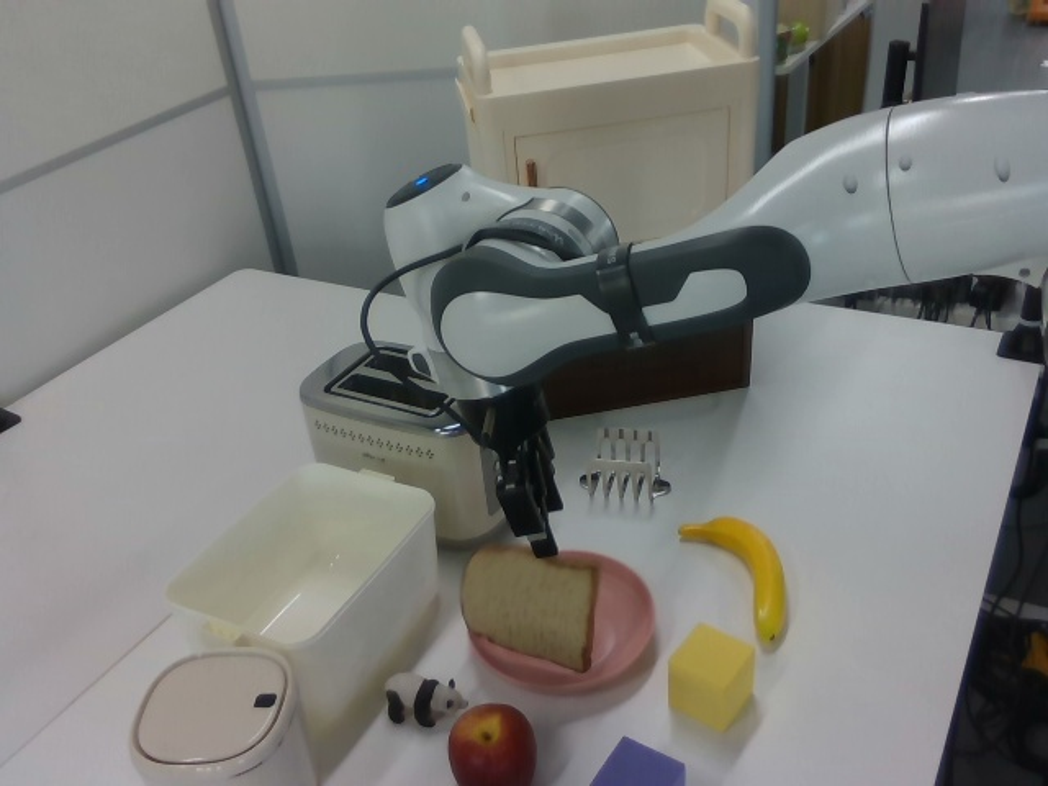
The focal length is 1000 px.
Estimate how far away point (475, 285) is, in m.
0.658
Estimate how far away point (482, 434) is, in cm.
84.8
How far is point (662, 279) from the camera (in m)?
0.617
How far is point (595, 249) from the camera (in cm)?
72.7
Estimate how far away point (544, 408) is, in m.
0.857
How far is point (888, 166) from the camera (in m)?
0.581
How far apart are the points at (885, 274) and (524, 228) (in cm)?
24.2
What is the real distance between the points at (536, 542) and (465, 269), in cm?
31.6
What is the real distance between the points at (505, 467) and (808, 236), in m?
0.355
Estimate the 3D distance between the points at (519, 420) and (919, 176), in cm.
38.1
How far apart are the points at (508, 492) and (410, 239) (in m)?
0.226
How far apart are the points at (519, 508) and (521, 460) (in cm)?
4.0
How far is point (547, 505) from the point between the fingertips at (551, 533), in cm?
3.2
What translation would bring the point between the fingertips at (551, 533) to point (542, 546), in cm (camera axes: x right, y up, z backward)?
-0.9, -0.5, 4.7
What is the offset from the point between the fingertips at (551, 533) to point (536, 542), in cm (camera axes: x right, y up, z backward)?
-1.4, -0.2, 4.8
